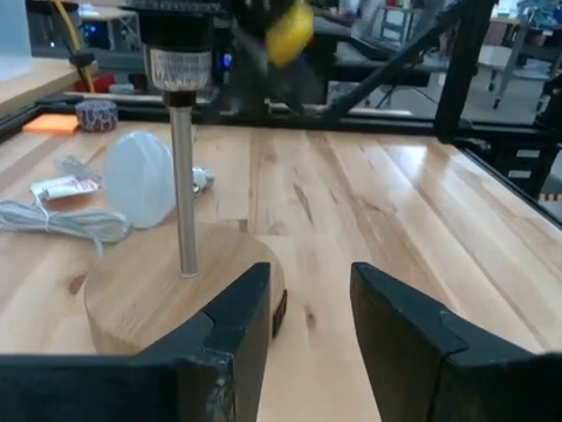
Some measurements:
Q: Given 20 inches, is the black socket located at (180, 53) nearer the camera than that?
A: yep
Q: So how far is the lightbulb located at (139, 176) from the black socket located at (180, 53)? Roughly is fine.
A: 8 inches
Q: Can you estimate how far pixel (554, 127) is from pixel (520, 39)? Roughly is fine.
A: 191 inches
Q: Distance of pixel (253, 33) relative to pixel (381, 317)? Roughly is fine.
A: 10 inches
